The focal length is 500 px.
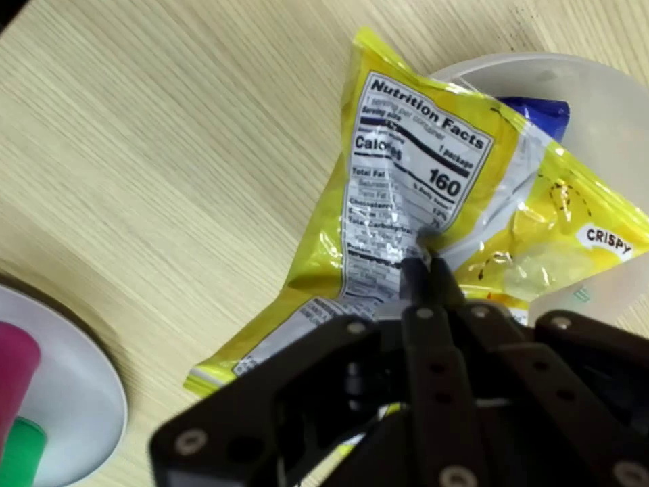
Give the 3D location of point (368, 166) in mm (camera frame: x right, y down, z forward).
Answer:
(15, -26, 165)

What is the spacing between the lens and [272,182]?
1.119 feet

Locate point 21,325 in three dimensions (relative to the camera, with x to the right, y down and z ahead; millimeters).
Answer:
(-237, 64, 393)

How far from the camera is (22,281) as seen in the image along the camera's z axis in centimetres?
37.6

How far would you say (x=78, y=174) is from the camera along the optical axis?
1.095 ft

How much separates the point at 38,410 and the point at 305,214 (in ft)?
1.001

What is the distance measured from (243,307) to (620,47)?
0.315m

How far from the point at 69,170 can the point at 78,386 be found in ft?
0.659

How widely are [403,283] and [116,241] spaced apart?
0.882ft

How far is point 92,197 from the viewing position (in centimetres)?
34.3

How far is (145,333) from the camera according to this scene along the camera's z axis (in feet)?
1.334

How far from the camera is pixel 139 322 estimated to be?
1.314ft

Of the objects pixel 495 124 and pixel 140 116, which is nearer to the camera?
pixel 495 124

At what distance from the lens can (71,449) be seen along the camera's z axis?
46.8cm

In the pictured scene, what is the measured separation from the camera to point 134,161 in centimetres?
33.1

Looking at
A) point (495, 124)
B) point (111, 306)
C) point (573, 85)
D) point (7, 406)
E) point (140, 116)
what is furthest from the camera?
point (111, 306)

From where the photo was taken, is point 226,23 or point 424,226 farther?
point 226,23

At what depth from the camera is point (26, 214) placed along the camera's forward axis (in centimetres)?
34.8

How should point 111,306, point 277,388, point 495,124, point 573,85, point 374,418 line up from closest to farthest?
point 277,388 → point 374,418 → point 495,124 → point 573,85 → point 111,306

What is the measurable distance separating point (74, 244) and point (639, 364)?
35.8cm

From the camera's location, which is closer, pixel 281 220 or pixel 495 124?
pixel 495 124

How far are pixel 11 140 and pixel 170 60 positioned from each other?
0.387ft

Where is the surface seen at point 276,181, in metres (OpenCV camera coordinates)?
(-0.033, -0.043, 0.341)
